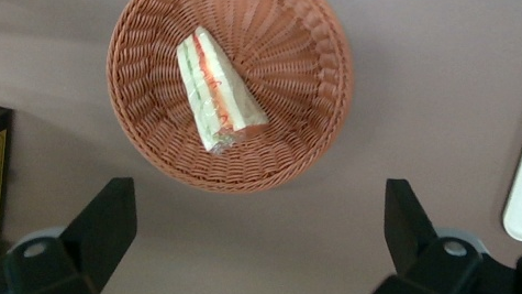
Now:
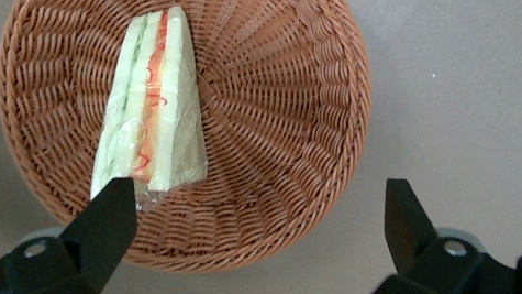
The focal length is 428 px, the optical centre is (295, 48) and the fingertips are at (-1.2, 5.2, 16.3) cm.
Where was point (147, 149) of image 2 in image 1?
[223, 111]
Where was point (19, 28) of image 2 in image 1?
[116, 83]
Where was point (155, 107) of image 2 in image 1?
[216, 88]
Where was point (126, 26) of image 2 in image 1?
[175, 54]
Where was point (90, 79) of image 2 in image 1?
[170, 98]
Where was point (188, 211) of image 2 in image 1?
[269, 149]
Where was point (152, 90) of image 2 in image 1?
[209, 80]
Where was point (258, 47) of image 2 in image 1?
[259, 27]
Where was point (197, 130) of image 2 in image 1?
[247, 94]
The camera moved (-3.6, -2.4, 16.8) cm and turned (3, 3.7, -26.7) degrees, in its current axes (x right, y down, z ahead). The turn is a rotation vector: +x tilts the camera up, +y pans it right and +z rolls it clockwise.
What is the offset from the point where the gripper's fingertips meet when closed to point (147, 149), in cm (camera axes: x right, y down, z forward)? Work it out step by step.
In image 1: (223, 111)
Lens distortion: small
With the camera's turn undone = (223, 111) rotated by (-3, -3.7, 26.7) degrees = (168, 88)
Disparity in y = 88 − 149 = -61 px
Pixels from centre = 88 − 48 = 40 px
Depth = (focal length × move down − pixels from centre × move ahead) / disparity = (428 × (-2.4) − 40 × 16.8) / (-61) = (-1027.2 − 672) / (-61) = -1699.2 / (-61) = 27.9 cm
Right of the camera = (x − centre x) × depth / focal length = (147 − 295) × 27.9 / 428 = -9.6 cm
Down from the camera = (y − centre y) × depth / focal length = (149 − 48) × 27.9 / 428 = 6.6 cm
Offset = (right, down, depth) − fingertips = (-9.6, 6.6, 27.9) − (-1.2, 5.2, 16.3) = (-8.4, 1.4, 11.6) cm
Would the fingertips close on that exact spot? no
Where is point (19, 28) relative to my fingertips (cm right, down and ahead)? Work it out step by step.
In image 1: (116, 83)
Lens distortion: small
With the camera's turn undone = (116, 83) rotated by (-3, -3.7, 26.7) degrees = (82, 13)
Disparity in x = 82 − 19 = 63 px
Pixels from centre = 82 − 295 = -213 px
Depth = (focal length × move right − pixels from centre × move ahead) / disparity = (428 × (-3.6) − (-213) × 16.8) / 63 = (-1540.8 − (-3578.4)) / 63 = 2037.6 / 63 = 32.3 cm
Right of the camera ≈ -21.0 cm
Down from the camera ≈ -1.6 cm
Offset = (right, down, depth) − fingertips = (-21.0, -1.6, 32.3) − (-1.2, 5.2, 16.3) = (-19.8, -6.8, 16.0) cm
Would the fingertips close on that exact spot? no
